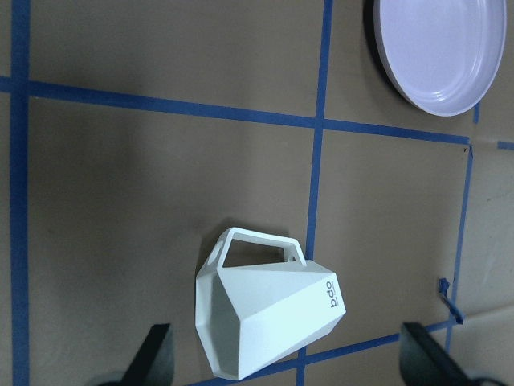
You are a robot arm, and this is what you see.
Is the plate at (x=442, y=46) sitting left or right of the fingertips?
Right, no doubt.
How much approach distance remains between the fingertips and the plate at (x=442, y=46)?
28.0 centimetres more.
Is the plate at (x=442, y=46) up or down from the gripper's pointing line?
Move up.
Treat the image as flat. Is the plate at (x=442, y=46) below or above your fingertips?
The plate at (x=442, y=46) appears above the fingertips in the image.
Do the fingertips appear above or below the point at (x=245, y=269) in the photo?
In the photo, the fingertips are below the point at (x=245, y=269).
